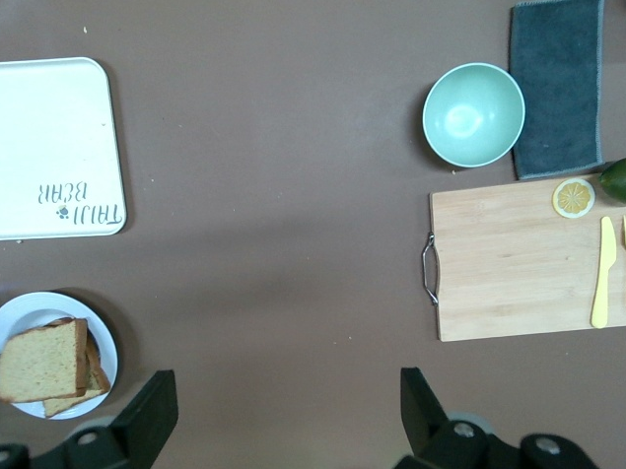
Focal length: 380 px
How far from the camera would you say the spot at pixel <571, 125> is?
54.1 centimeters
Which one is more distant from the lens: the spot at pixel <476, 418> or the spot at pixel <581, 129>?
the spot at pixel <476, 418>
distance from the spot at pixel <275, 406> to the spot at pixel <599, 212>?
59.0 centimeters
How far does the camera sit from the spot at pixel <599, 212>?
55.1 centimeters
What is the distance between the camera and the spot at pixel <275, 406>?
64.5 centimeters
